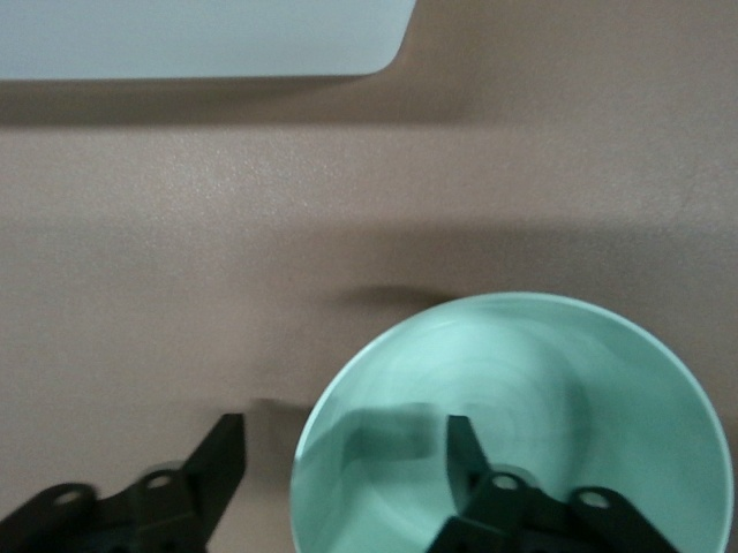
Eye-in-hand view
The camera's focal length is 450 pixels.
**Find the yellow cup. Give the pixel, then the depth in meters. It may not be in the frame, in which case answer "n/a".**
n/a

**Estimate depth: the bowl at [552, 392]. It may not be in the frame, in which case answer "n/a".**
0.159 m.

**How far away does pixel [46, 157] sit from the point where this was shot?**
0.153 m.

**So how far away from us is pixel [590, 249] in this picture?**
0.155 m.

